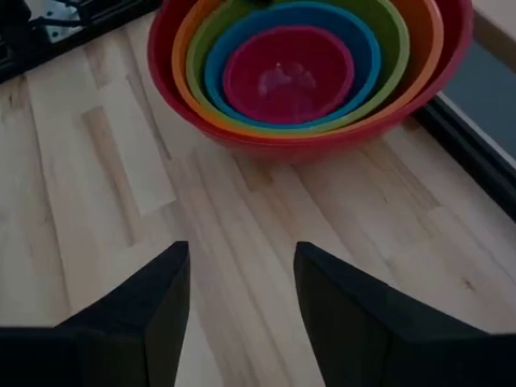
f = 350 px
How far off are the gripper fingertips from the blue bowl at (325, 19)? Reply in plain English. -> Distance from the claw tips to the blue bowl at (325, 19) is estimated at 0.304 meters.
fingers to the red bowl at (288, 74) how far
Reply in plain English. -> The gap from the gripper tips to the red bowl at (288, 74) is around 0.290 meters.
